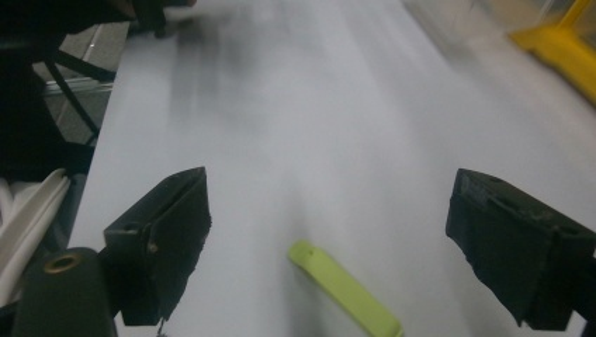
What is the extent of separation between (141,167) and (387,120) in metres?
0.175

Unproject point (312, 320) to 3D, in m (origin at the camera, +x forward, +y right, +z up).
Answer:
(0.148, 0.007, -0.075)

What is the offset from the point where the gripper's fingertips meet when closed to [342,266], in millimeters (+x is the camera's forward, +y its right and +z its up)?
(50, 15, -46)

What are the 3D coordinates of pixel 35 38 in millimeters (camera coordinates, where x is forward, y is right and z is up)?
(289, -249, 123)

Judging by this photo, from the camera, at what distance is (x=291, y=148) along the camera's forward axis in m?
0.210

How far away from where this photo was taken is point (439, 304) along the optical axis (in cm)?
15.0

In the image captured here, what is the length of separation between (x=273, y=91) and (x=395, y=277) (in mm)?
162

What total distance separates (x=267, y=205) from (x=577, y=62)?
24.1 centimetres

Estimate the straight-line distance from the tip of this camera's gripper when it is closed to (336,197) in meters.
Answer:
0.077

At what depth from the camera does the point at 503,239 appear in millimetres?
74

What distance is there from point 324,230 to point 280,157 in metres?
0.059

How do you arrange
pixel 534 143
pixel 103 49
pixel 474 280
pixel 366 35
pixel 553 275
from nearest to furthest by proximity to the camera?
pixel 553 275 < pixel 474 280 < pixel 534 143 < pixel 366 35 < pixel 103 49

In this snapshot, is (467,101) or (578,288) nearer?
(578,288)

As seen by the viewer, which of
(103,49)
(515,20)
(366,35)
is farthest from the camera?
(103,49)

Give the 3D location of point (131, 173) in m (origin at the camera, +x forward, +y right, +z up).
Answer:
(0.205, -0.112, -0.004)

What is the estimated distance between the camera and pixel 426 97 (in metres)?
0.232

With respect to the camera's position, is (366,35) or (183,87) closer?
(183,87)

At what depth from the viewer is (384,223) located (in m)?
0.175

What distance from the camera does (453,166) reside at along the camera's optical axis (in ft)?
0.641

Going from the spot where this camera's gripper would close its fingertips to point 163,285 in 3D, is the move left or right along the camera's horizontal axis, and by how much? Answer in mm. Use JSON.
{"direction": "left", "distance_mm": 39}

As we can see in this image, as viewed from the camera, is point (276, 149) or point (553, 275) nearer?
point (553, 275)

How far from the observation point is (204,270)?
16.6 centimetres

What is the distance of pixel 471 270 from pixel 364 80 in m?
0.156

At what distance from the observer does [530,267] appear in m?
0.067

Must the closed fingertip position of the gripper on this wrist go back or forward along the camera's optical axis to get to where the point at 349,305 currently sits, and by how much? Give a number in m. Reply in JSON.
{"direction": "forward", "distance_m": 0.029}

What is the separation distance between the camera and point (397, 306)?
150 mm

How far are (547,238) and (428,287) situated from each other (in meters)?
0.104
